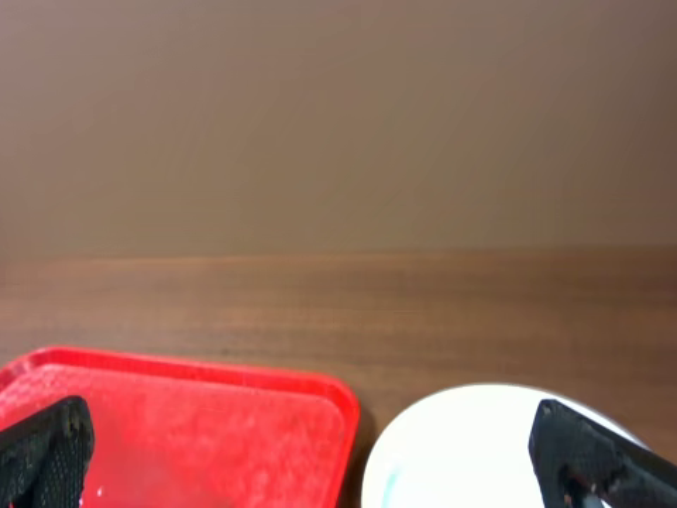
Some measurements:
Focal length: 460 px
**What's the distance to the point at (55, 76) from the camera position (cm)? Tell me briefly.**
Close to 60.8cm.

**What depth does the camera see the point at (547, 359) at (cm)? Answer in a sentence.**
The point at (547, 359) sits about 42.6cm away.

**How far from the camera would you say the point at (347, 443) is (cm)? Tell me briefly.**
35.1cm.

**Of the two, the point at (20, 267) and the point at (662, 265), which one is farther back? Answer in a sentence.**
It's the point at (20, 267).

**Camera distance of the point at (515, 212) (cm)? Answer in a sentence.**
It's 58.7cm away.

